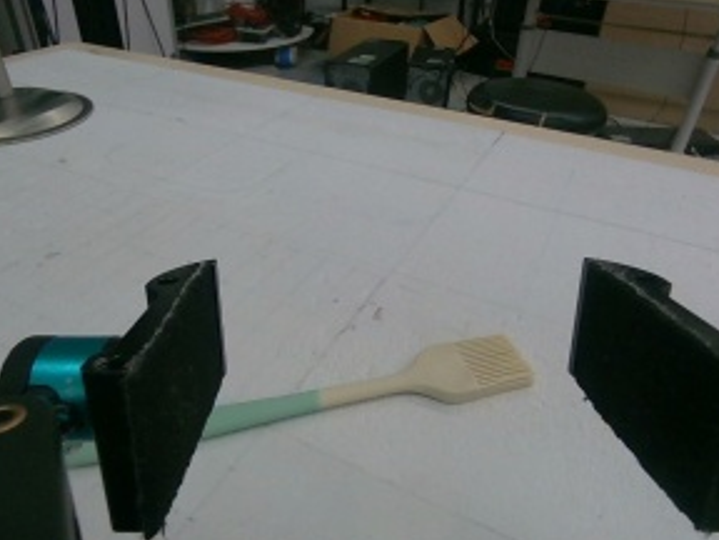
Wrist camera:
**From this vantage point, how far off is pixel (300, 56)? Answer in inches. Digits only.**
132.0

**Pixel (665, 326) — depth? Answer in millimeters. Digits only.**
78

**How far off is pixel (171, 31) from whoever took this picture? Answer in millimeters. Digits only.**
2518

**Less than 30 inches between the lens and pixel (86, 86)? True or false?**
true

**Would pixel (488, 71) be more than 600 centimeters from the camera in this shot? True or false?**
false

